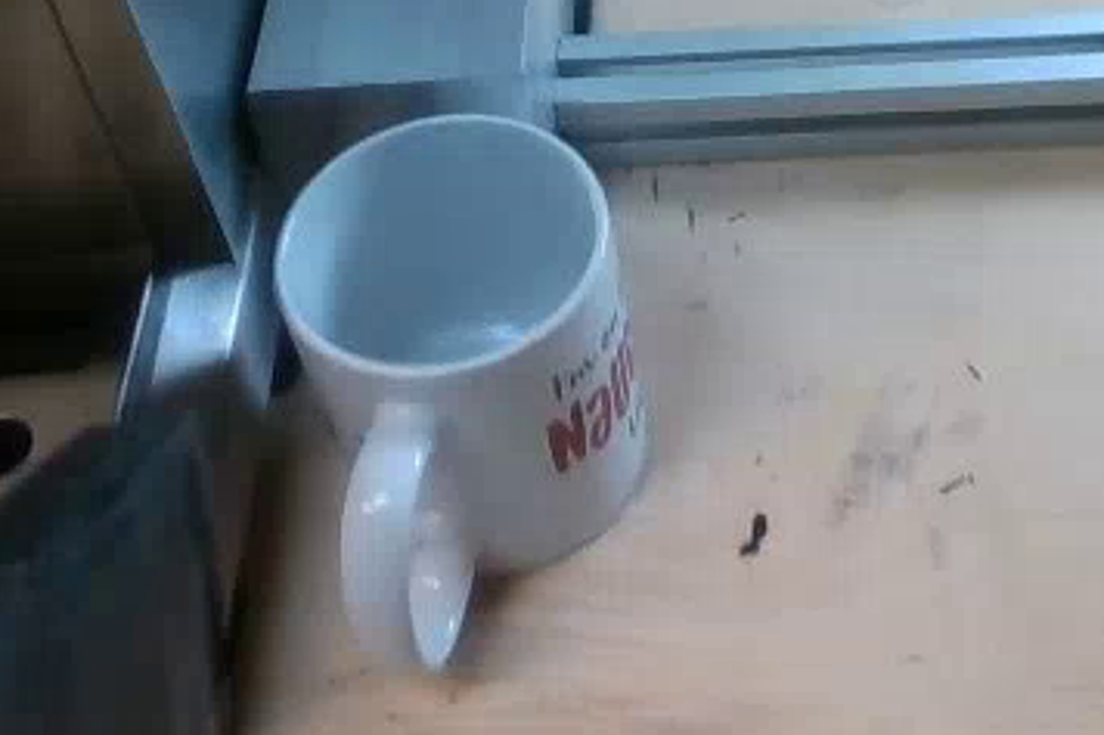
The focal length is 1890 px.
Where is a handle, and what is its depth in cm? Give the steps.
Pixel: (404, 541)
Endpoints: (407, 404), (407, 665)
Size in pixels = 665 - 404 = 261 px
Real size ≈ 6.3 cm
Depth = focal length × real size / size in pixels = 1890 × 6.3 / 261 = 45.6 cm
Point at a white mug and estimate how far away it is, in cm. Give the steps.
Pixel: (445, 255)
Endpoints: (414, 121), (512, 570)
Size in pixels = √((512 - 414)² + (570 - 121)²) = 460 px
Real size ≈ 12.0 cm
Depth = focal length × real size / size in pixels = 1890 × 12.0 / 460 = 49.3 cm
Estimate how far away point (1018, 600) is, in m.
0.484
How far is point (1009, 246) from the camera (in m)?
0.561
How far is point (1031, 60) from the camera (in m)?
0.567
